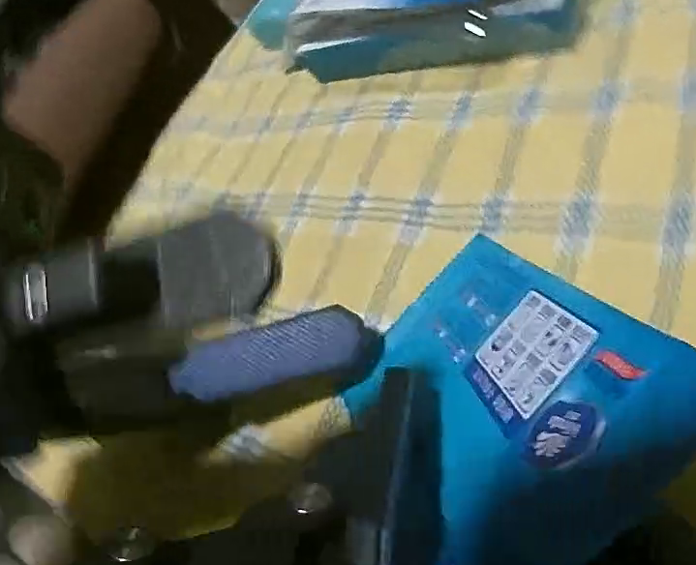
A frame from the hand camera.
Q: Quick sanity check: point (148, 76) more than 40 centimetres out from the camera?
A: yes
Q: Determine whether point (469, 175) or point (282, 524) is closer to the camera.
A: point (282, 524)
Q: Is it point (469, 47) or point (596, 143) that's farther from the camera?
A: point (469, 47)
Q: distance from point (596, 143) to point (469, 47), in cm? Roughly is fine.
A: 7 centimetres
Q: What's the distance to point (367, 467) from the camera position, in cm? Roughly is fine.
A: 9 centimetres
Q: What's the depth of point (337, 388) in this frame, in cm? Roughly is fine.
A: 18 centimetres
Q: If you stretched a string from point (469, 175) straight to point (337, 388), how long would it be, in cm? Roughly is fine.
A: 8 centimetres
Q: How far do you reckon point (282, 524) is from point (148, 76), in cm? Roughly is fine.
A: 85 centimetres
